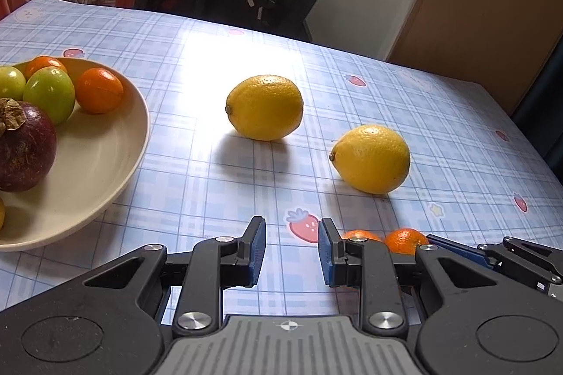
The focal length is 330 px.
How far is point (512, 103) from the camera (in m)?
0.596
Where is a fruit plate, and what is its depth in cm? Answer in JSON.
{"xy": [99, 150], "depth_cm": 21.1}
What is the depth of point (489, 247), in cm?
18.7
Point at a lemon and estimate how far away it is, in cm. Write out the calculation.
Position in the image: (264, 109)
Edge pixels: (225, 107), (303, 107)
Size in the image = 303 - 225 = 78 px
Actual size ≈ 6.0 cm
Depth = focal length * actual size / size in the image = 330 * 6.0 / 78 = 25.4 cm
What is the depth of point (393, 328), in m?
0.058
